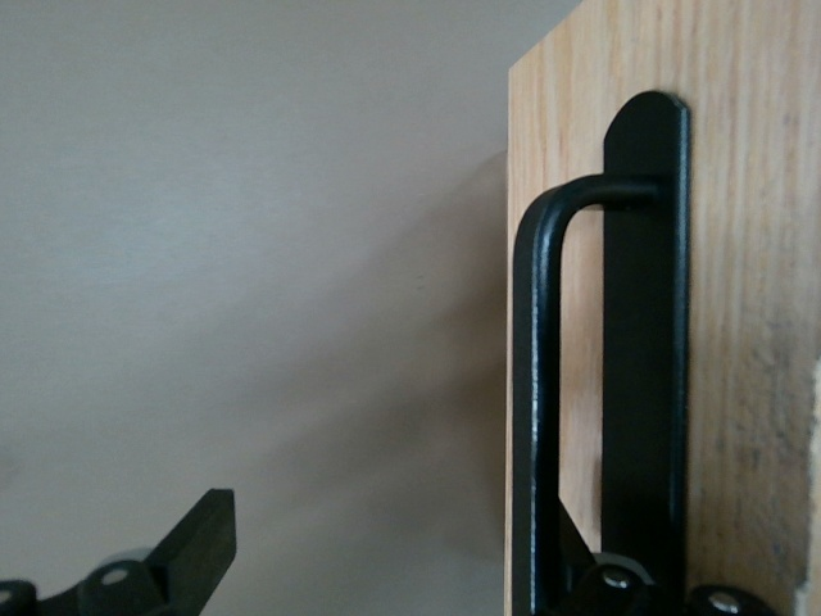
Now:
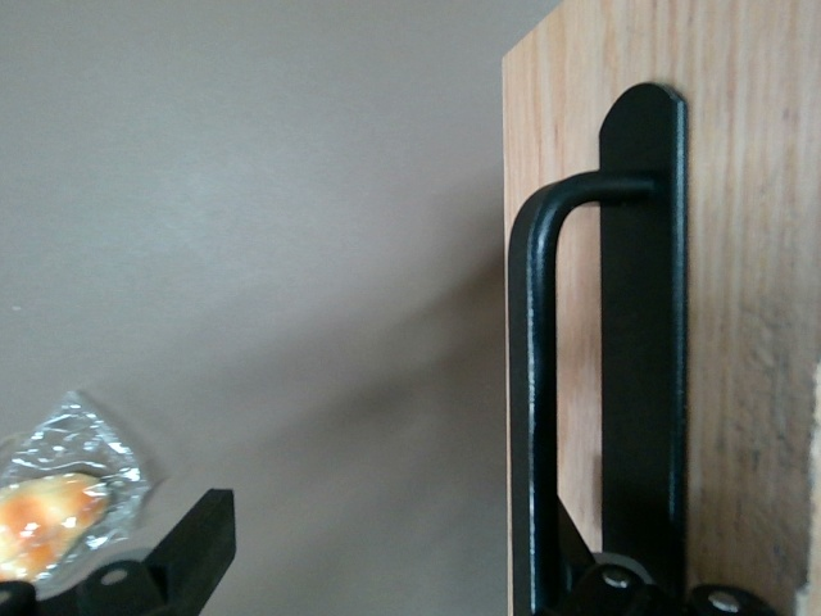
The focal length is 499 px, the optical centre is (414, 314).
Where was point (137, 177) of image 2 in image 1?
out of view
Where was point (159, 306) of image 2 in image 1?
out of view
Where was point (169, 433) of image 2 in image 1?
out of view
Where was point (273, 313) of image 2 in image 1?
[116, 316]
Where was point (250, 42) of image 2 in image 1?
[97, 31]
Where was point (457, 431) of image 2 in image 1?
[319, 450]
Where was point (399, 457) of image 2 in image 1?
[253, 475]
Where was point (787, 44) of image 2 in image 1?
moved
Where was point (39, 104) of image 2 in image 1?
out of view
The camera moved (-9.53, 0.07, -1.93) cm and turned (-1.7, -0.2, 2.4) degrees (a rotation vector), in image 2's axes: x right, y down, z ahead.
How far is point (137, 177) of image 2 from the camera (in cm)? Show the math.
Match in image 1: out of view, so can't triangulate
Depth by eye ≈ 31.2 cm
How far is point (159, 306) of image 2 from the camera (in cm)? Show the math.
Match in image 1: out of view, so can't triangulate
Depth by eye ≈ 32.2 cm
